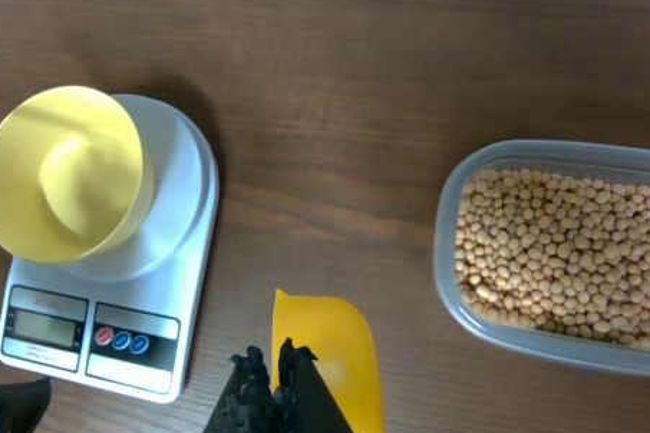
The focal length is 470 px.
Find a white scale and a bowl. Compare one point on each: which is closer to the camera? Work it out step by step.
White scale: pixel (98, 313), depth ≈ 34.3 cm
Bowl: pixel (614, 164), depth ≈ 25.8 cm
Compare the depths: 25.8 < 34.3
Closer: bowl
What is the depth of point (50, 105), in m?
0.317
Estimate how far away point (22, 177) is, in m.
0.335
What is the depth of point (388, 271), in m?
0.334
